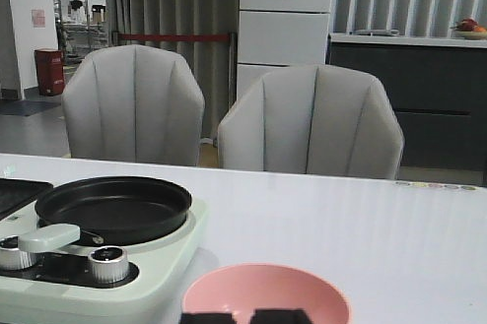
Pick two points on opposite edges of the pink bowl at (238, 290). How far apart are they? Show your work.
True span: about 13.1 cm
Opposite edges: (183, 300), (347, 303)
Span in the image = sqrt((347 - 183)^2 + (303 - 300)^2) = 164 px
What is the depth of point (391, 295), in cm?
51.7
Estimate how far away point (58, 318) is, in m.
0.392
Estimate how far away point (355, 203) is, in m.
0.779
